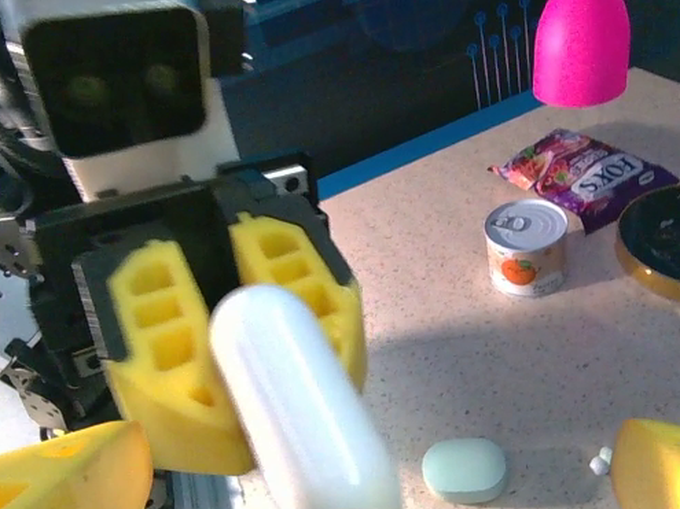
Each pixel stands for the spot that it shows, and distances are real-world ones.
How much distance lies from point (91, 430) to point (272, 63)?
65.6 cm

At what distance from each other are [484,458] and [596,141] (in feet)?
1.356

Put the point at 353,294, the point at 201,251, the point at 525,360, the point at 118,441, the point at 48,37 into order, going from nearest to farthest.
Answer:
the point at 118,441
the point at 48,37
the point at 353,294
the point at 201,251
the point at 525,360

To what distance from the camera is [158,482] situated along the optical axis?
44.4cm

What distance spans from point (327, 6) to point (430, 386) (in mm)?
483

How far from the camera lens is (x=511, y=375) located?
445 millimetres

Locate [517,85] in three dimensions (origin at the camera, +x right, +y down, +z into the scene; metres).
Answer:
(0.277, -0.264, 0.822)

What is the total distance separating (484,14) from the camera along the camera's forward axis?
74.2 centimetres

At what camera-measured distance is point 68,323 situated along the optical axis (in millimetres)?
174

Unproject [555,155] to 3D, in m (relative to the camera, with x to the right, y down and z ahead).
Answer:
(0.246, -0.113, 0.598)

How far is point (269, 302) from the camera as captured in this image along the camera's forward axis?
113 mm

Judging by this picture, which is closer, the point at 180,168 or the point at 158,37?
the point at 158,37

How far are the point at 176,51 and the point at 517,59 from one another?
77.0 cm

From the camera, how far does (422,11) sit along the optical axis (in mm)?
712

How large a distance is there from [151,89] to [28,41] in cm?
3.0

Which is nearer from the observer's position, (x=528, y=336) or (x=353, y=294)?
(x=353, y=294)

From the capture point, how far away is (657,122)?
0.660m

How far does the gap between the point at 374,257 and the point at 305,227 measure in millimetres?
454

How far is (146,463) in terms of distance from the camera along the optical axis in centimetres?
9.5

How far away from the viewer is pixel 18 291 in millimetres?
397

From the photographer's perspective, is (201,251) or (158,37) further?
(201,251)

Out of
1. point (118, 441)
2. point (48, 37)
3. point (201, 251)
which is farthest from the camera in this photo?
point (201, 251)

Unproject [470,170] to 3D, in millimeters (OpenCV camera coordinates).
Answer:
(170, -109, 689)
